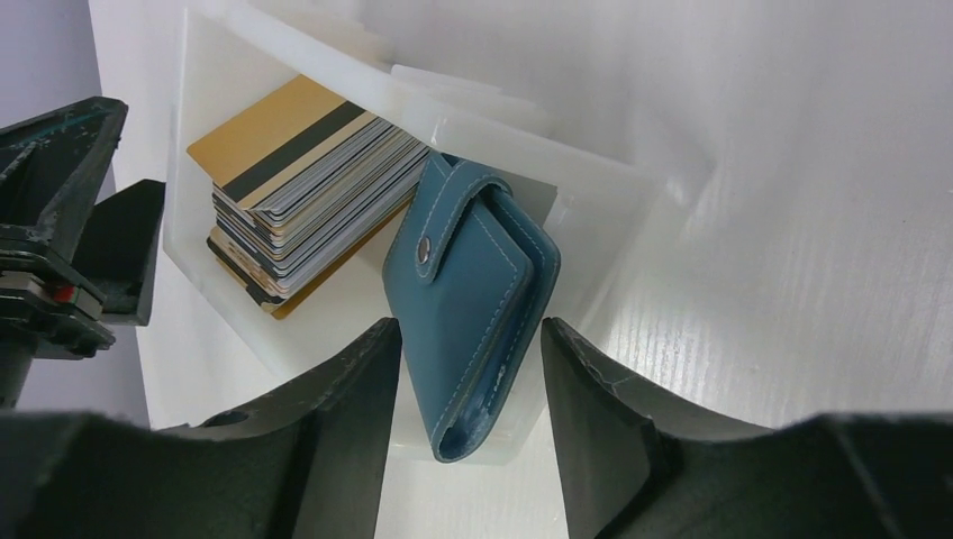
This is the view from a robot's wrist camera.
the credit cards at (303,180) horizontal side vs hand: left
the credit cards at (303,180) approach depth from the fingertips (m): 0.061
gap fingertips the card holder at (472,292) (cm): 1.0
